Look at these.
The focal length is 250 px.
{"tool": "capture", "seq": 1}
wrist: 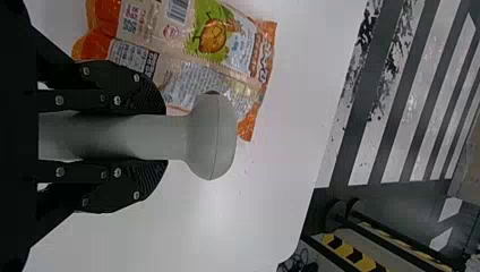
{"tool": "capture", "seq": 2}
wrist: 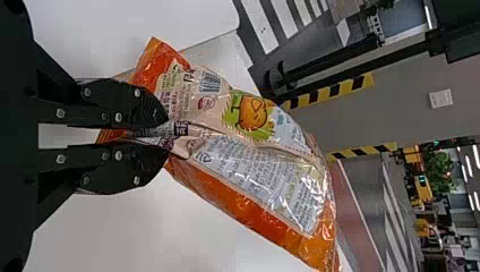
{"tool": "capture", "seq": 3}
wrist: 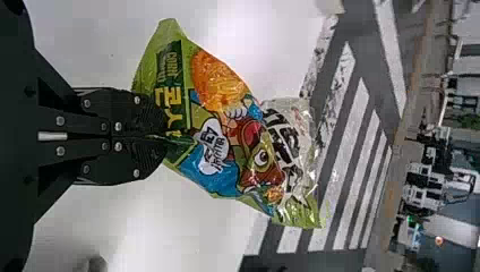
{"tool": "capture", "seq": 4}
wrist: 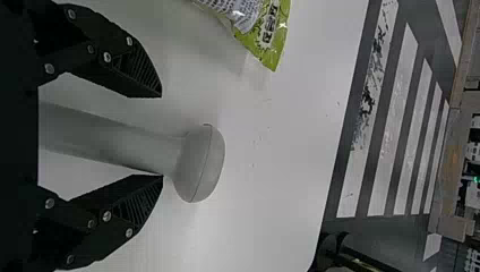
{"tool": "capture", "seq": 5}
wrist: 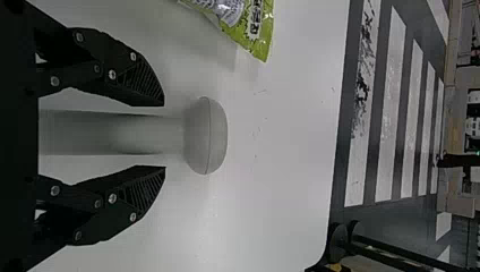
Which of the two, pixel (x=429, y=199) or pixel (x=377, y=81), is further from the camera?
Pixel (x=429, y=199).

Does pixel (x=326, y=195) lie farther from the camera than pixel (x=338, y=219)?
No.

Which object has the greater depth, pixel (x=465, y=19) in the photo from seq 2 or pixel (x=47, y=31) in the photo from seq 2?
Pixel (x=465, y=19) in the photo from seq 2.

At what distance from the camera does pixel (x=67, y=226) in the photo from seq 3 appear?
0.26 m.

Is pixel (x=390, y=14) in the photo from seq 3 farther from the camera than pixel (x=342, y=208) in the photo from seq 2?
Yes.

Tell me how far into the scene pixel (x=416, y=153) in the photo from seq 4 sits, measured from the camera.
3.75 m.

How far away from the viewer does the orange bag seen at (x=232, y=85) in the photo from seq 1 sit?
0.29 m.

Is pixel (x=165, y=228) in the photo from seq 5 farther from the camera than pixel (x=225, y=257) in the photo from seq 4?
No.

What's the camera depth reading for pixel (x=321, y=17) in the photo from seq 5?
0.42 m.

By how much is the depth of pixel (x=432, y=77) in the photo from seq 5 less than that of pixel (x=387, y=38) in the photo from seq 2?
7.88 m.

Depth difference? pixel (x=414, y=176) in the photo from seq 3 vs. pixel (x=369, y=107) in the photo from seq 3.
4.02 m.

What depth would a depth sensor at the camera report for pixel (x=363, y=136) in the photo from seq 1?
2.22 m.

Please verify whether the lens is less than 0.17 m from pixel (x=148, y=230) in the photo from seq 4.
No.

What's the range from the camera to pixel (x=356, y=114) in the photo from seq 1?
2.07 m.

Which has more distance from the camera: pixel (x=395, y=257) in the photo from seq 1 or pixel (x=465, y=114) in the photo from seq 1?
Pixel (x=465, y=114) in the photo from seq 1.

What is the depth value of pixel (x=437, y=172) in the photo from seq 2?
9.28 m.

